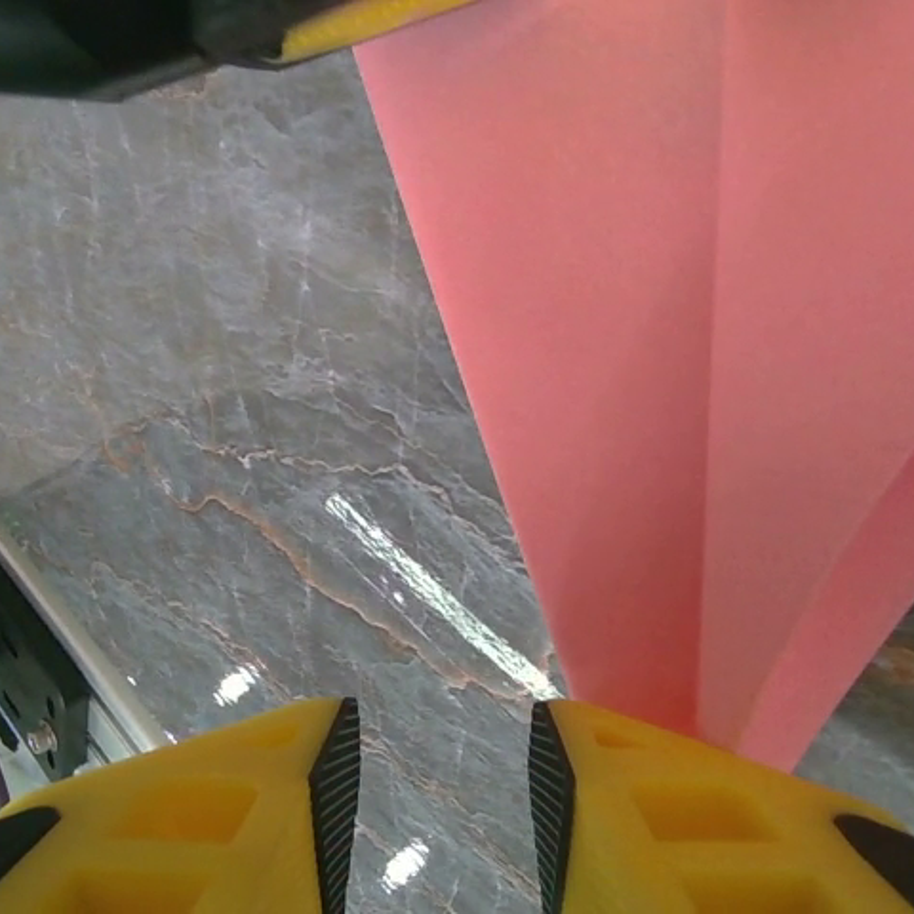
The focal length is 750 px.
Q: What left-right and up-down translation of the end effector aligns it with the pink sheet near <730, 237>, leaving depth alone? Roughly is fine. Spell it out.
A: Thirty-four millimetres right and fifty-seven millimetres up
Q: Guess how far the pink sheet near <730, 237> is from the lens. Roughly is fine. Spell it out.
A: Eighty-nine millimetres
